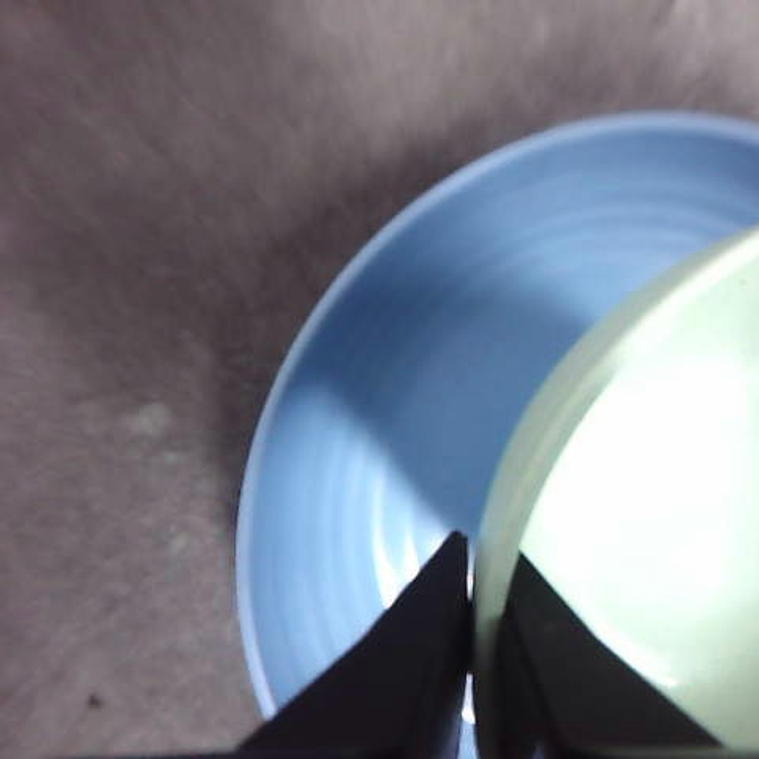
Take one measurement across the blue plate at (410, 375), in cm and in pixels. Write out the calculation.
Physical span ≈ 15.0 cm
Edges: (237, 554), (720, 118)
Span in pixels = √((720 - 237)² + (554 - 118)²) = 651 px
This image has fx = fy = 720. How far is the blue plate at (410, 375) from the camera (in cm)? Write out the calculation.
Distance from the camera = focal length · physical span / span in pixels = 720 · 15.0 / 651 = 16.6 cm
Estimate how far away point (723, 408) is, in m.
0.139
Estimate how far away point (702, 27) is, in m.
0.194
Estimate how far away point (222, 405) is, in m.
0.175
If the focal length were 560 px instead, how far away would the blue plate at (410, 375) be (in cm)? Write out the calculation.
Distance from the camera = focal length · physical span / span in pixels = 560 · 15.0 / 651 = 12.9 cm
